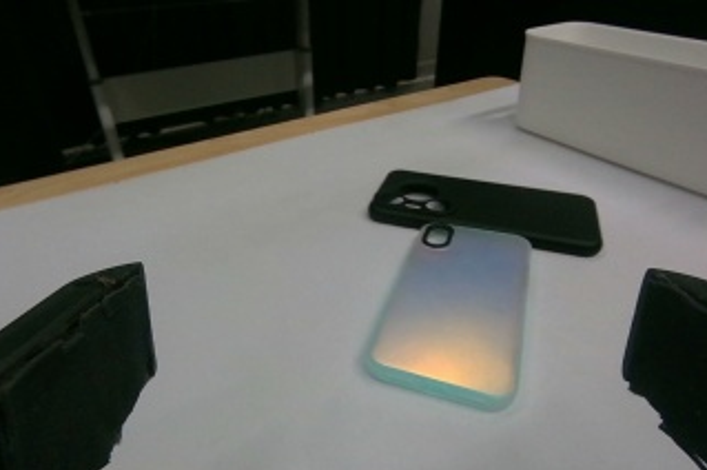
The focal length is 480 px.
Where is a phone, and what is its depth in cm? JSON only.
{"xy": [446, 342], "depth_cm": 24.8}
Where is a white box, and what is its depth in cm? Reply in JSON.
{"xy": [683, 107], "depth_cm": 37.4}
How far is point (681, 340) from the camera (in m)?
0.069
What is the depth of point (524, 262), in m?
0.304
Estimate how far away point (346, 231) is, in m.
0.350
